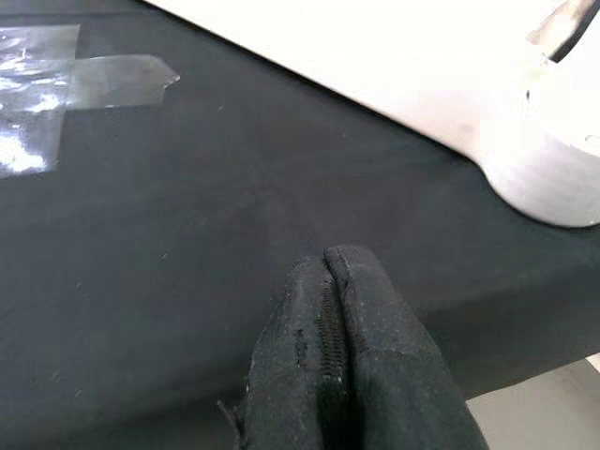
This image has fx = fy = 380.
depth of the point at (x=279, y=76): 23.5 centimetres.
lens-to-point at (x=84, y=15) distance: 26.8 centimetres.
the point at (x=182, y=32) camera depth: 25.9 centimetres.
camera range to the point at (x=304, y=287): 7.1 centimetres.
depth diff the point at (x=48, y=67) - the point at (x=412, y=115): 4.0 centimetres.
